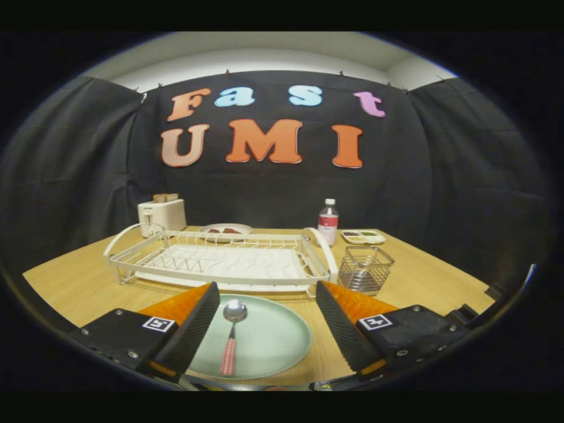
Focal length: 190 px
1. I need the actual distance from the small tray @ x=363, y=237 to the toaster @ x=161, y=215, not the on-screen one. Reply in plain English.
The 3D distance between the small tray @ x=363, y=237 and the toaster @ x=161, y=215 comes to 28.9 inches.
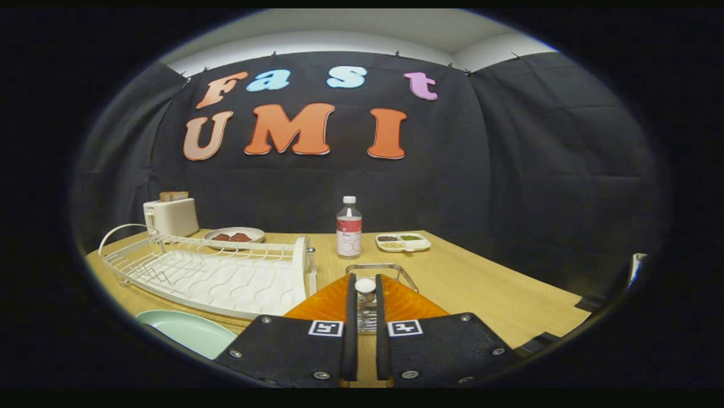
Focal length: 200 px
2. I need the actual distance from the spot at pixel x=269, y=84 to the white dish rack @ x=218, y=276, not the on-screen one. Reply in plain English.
The 3D distance between the spot at pixel x=269, y=84 and the white dish rack @ x=218, y=276 comes to 34.6 inches.
